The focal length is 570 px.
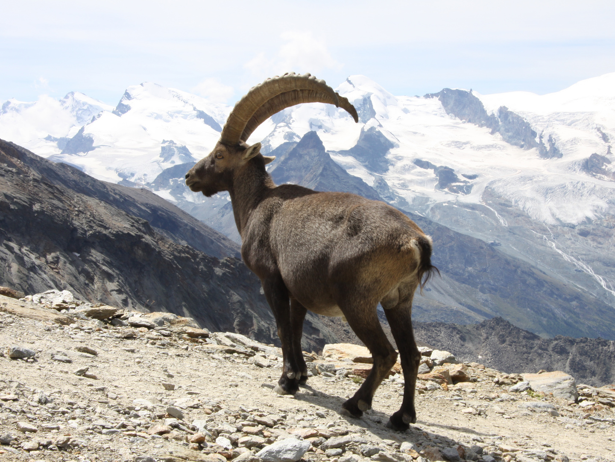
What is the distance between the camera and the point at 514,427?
11.3 meters

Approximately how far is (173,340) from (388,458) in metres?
7.39

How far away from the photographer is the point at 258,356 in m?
13.6

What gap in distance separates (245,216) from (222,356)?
3.36 metres

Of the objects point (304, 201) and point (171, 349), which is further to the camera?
point (171, 349)

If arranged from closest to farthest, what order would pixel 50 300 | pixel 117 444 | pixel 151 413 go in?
pixel 117 444, pixel 151 413, pixel 50 300

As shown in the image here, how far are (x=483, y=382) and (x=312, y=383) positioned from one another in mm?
5657

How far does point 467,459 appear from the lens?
8409 mm

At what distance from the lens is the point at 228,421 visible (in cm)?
809

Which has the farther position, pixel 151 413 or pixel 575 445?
pixel 575 445

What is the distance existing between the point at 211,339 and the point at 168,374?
13.8 feet

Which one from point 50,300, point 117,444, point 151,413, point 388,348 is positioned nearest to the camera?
point 117,444

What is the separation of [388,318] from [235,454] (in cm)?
409

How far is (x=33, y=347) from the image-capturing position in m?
10.3

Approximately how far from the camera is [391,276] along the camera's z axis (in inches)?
347

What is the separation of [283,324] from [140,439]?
14.3 feet

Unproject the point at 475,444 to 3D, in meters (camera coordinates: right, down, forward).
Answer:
(2.73, 3.45, 9.17)

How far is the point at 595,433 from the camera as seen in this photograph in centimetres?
1169

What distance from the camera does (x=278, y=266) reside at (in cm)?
1067

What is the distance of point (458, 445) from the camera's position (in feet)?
28.8

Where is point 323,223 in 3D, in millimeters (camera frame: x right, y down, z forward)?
(271, -122, 9835)

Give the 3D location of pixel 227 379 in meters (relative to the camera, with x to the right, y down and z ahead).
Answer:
(-1.55, 2.86, 10.96)
